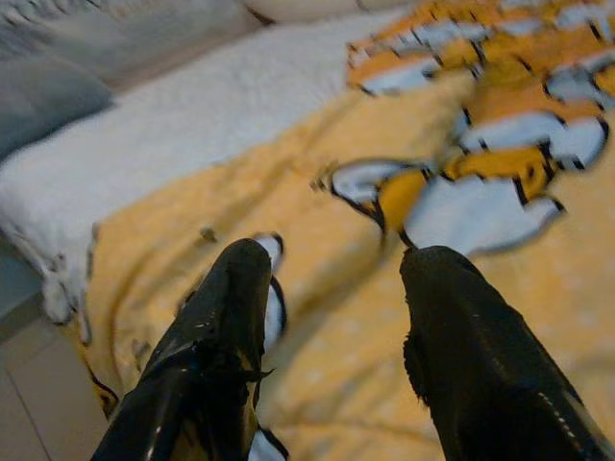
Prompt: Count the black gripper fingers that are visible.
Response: Two fingers

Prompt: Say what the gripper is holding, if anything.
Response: The gripper isn't holding anything.

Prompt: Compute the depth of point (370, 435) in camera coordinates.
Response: 23.0cm

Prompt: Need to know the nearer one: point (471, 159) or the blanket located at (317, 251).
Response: the blanket located at (317, 251)

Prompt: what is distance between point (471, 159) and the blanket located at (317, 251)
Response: 18.8cm

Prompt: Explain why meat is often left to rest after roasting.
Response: Resting helps the meat keep its juices when it is cut.

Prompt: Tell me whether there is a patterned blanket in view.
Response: Yes, a yellow and orange blanket with a cartoon pattern is in view.

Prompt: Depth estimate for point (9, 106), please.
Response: 92.9cm

